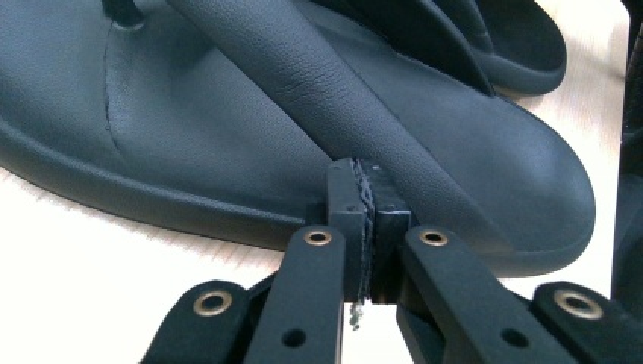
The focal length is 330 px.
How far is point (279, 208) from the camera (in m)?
0.10
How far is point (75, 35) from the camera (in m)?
0.11
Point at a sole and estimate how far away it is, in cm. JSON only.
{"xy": [152, 143], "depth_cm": 10.3}
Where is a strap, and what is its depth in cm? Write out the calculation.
Location: (304, 84)
Edges: (315, 140), (366, 87)
Size in the image = sqrt((366 - 315)**2 + (140 - 87)**2) = 74 px
Real size ~ 2.1 cm
Distance = focal length * real size / size in the image = 330 * 2.1 / 74 = 9.4 cm
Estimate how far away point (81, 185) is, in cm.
10.8
